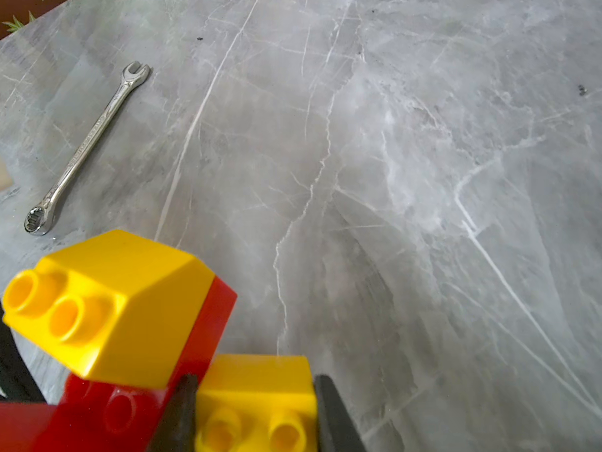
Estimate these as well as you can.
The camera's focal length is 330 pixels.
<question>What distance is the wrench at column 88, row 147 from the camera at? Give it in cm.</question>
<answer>Approximately 26.4 centimeters.</answer>
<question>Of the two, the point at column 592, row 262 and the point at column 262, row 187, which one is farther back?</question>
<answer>The point at column 262, row 187.</answer>
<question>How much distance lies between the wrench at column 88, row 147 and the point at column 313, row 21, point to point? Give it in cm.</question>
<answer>Approximately 22.0 centimeters.</answer>
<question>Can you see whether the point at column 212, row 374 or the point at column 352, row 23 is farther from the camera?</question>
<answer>The point at column 352, row 23.</answer>
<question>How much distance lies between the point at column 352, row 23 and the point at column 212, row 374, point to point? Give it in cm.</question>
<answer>Approximately 27.2 centimeters.</answer>
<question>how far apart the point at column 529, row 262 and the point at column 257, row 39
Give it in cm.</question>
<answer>Approximately 25.1 centimeters.</answer>
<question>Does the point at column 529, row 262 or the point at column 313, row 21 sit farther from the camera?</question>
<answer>The point at column 313, row 21.</answer>
